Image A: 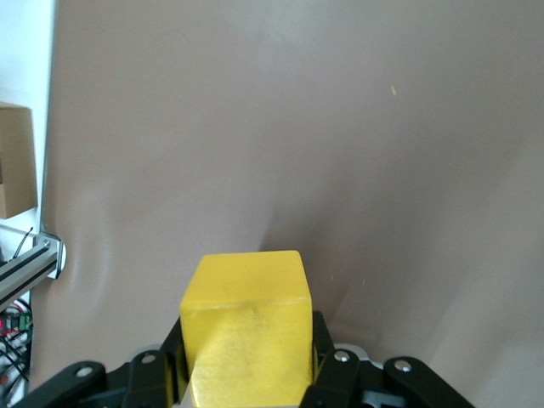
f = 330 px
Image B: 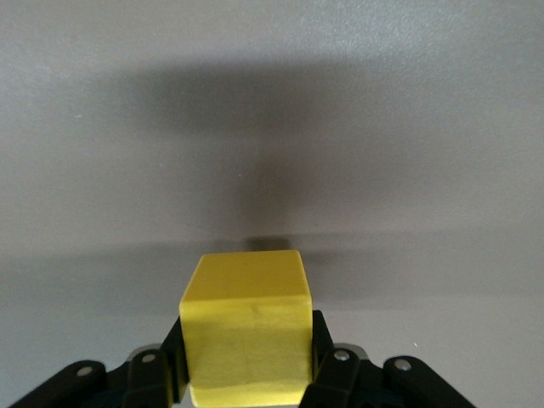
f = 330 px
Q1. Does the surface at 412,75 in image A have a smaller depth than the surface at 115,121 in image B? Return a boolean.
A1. False

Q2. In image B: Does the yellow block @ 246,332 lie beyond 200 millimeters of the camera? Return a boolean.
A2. False

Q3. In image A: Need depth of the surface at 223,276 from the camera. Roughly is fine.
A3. ~144 millimeters

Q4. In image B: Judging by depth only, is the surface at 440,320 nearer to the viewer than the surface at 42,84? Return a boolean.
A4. False

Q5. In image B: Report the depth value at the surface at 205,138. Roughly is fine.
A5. ~169 millimeters

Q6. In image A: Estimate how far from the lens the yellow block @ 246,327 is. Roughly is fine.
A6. ~128 millimeters

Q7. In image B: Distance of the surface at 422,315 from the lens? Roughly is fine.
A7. ~197 millimeters

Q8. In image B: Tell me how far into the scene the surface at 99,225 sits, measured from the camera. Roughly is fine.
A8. ~194 millimeters

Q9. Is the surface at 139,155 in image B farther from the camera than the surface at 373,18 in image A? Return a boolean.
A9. False

